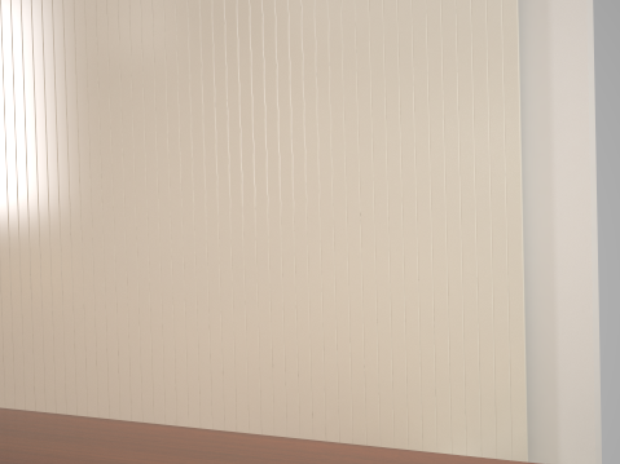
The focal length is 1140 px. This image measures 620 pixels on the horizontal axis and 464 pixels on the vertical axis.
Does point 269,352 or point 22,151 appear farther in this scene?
point 22,151

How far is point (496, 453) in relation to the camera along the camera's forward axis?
3958mm

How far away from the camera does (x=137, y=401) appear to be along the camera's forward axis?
4.47 m

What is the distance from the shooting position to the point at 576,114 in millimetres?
3821

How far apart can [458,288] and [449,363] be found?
26cm

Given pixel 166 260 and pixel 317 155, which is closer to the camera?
pixel 317 155

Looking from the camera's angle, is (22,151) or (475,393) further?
(22,151)

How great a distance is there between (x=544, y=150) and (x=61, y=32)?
192 cm

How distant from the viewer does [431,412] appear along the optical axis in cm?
403

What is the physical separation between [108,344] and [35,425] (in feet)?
9.60

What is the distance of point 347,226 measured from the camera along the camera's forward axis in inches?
161

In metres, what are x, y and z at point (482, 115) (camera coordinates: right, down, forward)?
(0.57, -0.39, 3.86)

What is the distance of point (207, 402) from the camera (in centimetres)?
436

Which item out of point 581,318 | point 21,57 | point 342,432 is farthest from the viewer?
point 21,57

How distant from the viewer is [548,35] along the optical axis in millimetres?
3830

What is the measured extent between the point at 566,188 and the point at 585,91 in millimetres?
324

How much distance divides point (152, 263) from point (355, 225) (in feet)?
2.77

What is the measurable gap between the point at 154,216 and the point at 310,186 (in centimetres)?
65

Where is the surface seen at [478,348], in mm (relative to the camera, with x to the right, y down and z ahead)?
(562, 389, 3945)

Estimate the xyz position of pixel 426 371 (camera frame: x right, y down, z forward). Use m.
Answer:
(0.40, 0.48, 4.02)

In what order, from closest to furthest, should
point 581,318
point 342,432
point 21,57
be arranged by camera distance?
point 581,318 < point 342,432 < point 21,57

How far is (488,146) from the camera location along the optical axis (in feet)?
12.7

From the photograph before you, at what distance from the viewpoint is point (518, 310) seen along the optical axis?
388 centimetres
